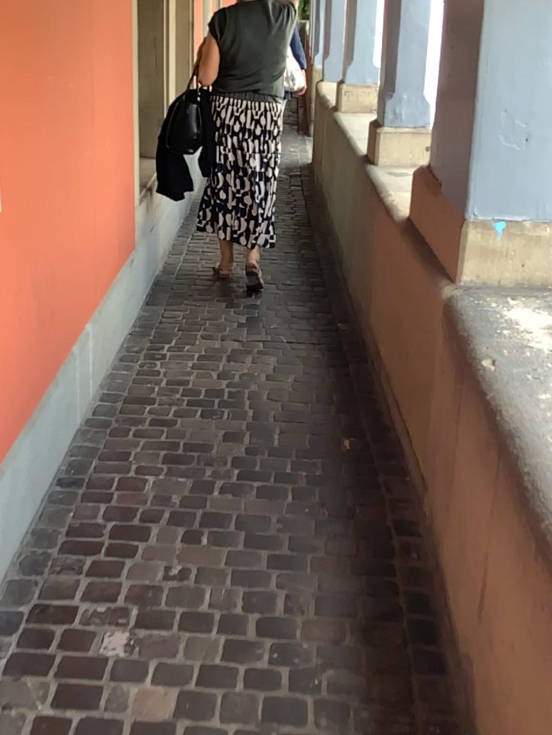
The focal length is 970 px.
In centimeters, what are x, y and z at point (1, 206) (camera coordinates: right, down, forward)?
(-68, -40, 238)

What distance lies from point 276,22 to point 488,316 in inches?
106

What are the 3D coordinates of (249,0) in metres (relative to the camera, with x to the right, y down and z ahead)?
(-0.13, -1.76, 4.58)

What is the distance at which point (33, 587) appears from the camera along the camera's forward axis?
2455mm

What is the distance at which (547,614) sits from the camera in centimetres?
150

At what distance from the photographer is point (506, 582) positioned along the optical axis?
181 centimetres

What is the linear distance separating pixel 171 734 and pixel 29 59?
1.74 meters

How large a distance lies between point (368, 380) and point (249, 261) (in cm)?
127

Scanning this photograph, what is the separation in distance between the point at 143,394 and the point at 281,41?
202cm

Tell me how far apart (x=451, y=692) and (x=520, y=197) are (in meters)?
1.32

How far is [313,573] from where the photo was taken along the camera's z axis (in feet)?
8.48

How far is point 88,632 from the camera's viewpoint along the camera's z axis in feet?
7.56

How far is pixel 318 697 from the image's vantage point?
2.15m

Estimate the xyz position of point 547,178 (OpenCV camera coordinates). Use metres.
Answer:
(0.75, -0.52, 2.68)

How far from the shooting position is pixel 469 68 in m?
2.52

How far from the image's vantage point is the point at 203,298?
4.72 meters

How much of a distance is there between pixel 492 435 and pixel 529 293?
747mm

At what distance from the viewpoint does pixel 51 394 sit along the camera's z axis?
2.97 meters
